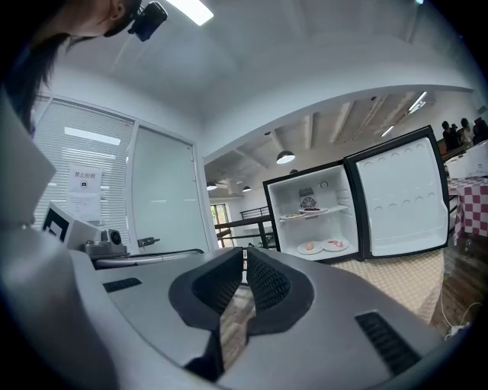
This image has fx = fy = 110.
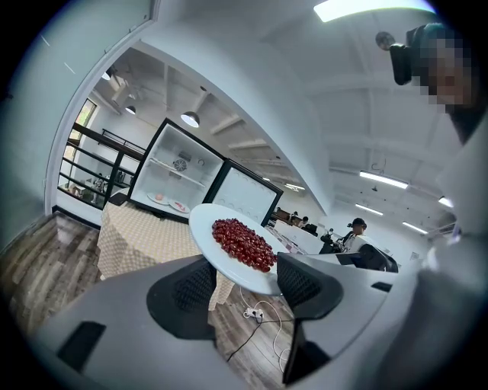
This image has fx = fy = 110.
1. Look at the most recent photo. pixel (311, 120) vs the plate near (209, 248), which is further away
It's pixel (311, 120).
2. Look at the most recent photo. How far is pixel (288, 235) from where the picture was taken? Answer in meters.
About 1.81 metres.
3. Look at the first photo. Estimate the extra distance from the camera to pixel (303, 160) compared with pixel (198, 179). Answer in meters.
Estimated 3.20 metres.
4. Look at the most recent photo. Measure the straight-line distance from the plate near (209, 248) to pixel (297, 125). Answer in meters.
Around 2.86 metres, point to point.
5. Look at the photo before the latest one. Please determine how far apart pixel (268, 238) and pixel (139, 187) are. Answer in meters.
Roughly 1.65 metres.
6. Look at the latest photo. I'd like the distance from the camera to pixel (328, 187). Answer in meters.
It's about 4.06 metres away.
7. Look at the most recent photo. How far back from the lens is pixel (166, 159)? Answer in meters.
Its depth is about 0.66 metres.
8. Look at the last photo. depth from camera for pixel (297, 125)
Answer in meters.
Maybe 2.17 metres.
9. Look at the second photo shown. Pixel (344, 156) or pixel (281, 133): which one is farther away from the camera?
It would be pixel (344, 156).
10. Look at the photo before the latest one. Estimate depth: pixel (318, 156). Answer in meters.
4.61 metres from the camera.
